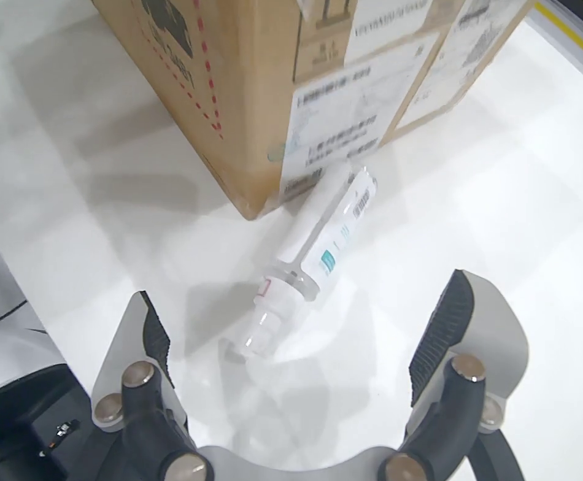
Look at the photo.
<question>What's the distance to the surface at (x=96, y=98) from the camera position?
[A] 45.3 cm [B] 24.9 cm</question>
<answer>[B] 24.9 cm</answer>
<question>The surface at (x=447, y=303) from the surface at (x=96, y=98), distance?
[A] 50.4 cm [B] 17.3 cm [C] 10.1 cm [D] 29.5 cm</question>
<answer>[D] 29.5 cm</answer>
<question>The surface at (x=391, y=153) — depth?
[A] 25.7 cm [B] 13.0 cm</question>
<answer>[A] 25.7 cm</answer>
<question>The surface at (x=447, y=303) and the surface at (x=478, y=11): which of them is farther from the lens?
[A] the surface at (x=478, y=11) [B] the surface at (x=447, y=303)</question>
<answer>[A] the surface at (x=478, y=11)</answer>
